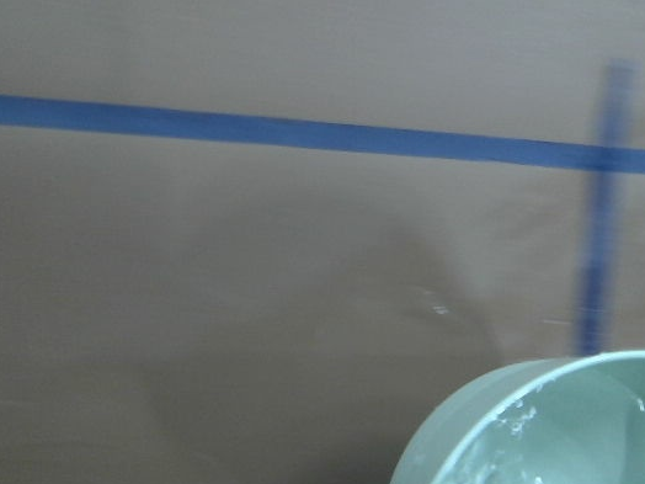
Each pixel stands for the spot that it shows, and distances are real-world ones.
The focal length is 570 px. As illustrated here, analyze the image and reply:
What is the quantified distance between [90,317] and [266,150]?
0.285ft

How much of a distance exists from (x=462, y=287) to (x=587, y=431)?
2.69 inches

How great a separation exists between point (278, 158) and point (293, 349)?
7.2cm

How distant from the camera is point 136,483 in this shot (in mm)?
208

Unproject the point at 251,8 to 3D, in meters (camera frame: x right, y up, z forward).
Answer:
(-0.026, 0.086, 0.215)

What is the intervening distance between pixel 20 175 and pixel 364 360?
140mm

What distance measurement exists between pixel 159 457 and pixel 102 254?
7.6cm

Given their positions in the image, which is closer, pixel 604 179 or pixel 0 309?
pixel 0 309

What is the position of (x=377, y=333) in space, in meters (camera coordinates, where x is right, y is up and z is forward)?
(0.021, -0.035, 0.219)

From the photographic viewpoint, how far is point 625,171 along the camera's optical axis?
0.232 metres

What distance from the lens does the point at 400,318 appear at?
220 mm

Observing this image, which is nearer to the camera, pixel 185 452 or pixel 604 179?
pixel 185 452

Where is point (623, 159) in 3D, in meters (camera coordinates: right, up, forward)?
(0.124, 0.034, 0.232)

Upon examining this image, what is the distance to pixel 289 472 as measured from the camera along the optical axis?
215 mm

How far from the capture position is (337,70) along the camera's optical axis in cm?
21.9

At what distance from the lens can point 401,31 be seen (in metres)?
0.222

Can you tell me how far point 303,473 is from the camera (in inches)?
8.50

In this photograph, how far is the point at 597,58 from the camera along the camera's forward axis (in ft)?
0.758

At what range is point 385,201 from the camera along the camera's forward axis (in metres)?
0.220

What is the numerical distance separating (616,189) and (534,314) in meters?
0.062
